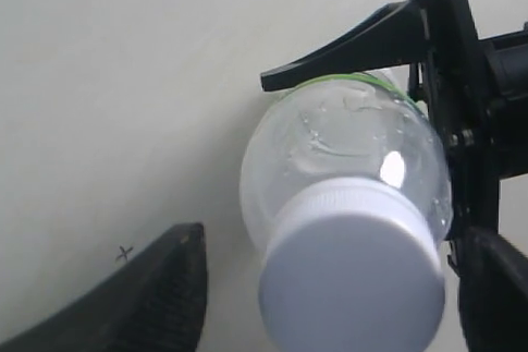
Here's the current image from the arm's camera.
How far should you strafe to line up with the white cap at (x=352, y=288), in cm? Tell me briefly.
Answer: Should be 0.2 cm to the right.
